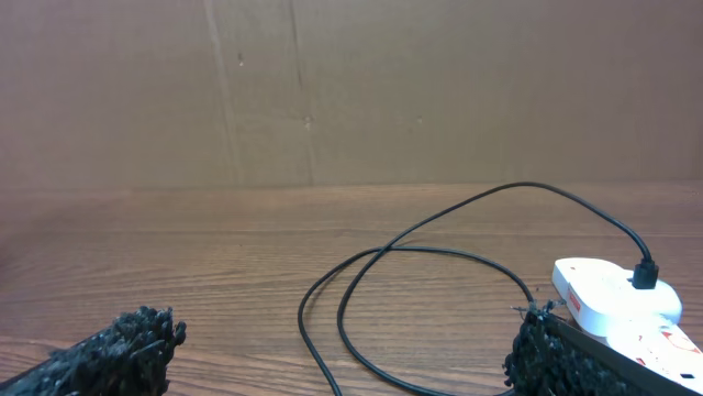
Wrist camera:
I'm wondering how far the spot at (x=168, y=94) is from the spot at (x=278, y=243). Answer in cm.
Around 36.5cm.
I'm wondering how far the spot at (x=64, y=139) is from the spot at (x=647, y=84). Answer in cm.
Around 102.3cm.
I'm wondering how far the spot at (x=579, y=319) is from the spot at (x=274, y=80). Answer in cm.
Around 53.0cm.
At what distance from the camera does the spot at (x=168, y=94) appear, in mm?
Around 635mm.
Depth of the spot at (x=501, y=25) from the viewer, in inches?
Around 20.2in.
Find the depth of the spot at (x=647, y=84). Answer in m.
Around 0.515m.
